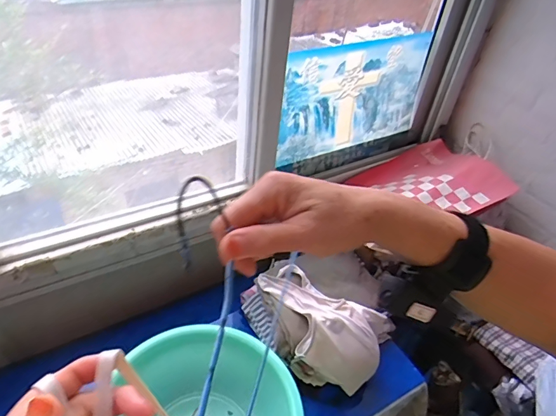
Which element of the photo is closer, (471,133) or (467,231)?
(467,231)

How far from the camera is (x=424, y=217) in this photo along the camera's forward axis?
326 mm

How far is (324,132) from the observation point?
42.57 inches

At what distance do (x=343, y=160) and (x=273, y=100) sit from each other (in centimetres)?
40.3

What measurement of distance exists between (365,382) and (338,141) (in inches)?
23.44

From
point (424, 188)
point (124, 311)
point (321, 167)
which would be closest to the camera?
point (124, 311)

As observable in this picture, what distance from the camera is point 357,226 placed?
0.306m

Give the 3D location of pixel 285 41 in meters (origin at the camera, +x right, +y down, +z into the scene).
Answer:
(0.014, -0.286, 0.725)

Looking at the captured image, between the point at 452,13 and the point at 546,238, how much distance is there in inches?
23.81

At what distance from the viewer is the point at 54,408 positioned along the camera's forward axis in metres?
0.217

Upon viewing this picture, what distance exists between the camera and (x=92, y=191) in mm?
1513

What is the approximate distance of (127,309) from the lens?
3.078 ft

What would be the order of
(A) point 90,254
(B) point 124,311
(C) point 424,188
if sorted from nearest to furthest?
(A) point 90,254
(B) point 124,311
(C) point 424,188

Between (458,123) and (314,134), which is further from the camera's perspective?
(458,123)

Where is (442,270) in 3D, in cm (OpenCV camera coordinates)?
(13.1, 5.0, 33.6)

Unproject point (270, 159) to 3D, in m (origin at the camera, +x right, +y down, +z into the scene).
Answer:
(-0.016, -0.105, 0.912)

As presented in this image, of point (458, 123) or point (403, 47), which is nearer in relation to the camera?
point (403, 47)

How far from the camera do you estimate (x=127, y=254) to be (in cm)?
85.8

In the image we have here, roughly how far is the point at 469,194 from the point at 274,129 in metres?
0.514

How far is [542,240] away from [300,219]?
1.027 metres

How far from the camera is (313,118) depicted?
3.400 ft

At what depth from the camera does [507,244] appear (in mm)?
347

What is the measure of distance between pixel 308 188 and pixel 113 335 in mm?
790
